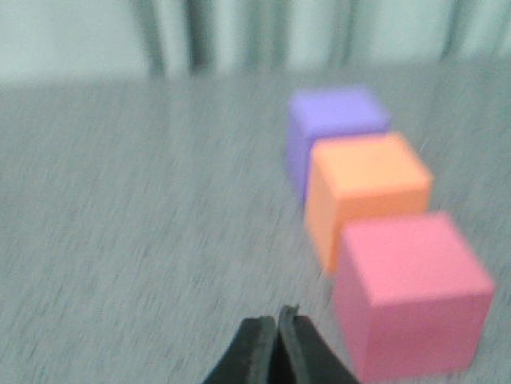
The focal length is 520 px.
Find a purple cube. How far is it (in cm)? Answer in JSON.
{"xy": [331, 111], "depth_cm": 39.1}
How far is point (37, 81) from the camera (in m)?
0.590
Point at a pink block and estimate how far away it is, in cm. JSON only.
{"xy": [413, 291], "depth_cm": 24.2}
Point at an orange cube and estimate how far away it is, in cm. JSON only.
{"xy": [364, 177], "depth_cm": 31.4}
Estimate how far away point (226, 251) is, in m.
0.354
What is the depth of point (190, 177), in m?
0.431
